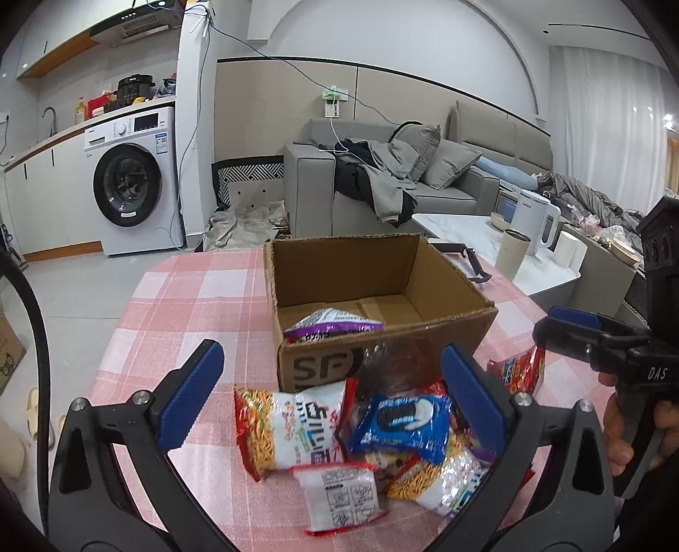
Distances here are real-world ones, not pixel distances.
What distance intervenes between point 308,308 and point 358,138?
193.5 cm

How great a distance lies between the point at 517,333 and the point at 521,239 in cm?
41.3

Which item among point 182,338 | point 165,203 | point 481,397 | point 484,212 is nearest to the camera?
point 481,397

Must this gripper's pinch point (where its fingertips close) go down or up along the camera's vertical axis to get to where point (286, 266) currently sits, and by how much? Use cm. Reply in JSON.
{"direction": "up", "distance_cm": 3.3}

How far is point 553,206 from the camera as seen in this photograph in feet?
2.492

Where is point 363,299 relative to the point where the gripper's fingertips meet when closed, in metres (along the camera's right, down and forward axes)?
(0.042, 0.013, 0.234)

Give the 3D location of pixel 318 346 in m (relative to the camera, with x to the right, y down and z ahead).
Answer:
(-0.011, 0.058, 0.182)

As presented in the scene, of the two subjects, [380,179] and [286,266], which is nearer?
[286,266]

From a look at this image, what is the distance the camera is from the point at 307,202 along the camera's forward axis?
132.9cm

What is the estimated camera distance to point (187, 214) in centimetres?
140.0

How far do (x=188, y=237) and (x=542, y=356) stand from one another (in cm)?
171.2

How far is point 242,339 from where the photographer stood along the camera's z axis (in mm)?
316

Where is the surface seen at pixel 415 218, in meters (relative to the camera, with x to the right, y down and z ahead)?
(0.345, -0.198, 1.048)

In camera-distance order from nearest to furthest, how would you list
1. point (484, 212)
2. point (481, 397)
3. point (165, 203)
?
point (481, 397)
point (165, 203)
point (484, 212)

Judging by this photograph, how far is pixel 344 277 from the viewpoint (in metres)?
0.341

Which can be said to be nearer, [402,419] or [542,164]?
[402,419]

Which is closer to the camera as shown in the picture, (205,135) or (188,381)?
(188,381)

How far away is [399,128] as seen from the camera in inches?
75.45

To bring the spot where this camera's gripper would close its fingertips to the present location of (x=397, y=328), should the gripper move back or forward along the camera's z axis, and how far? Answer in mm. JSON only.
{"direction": "forward", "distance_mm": 64}

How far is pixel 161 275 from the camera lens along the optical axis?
417 millimetres

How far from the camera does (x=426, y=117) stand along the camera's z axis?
2.160 metres

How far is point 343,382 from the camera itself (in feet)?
0.683

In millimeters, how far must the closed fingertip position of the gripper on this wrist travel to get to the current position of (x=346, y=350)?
68

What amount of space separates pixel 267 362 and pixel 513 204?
1302 mm

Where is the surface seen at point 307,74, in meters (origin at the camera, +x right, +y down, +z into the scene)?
(-0.210, -1.546, 1.694)

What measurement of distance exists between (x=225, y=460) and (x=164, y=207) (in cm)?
153.4

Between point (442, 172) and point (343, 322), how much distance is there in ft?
6.367
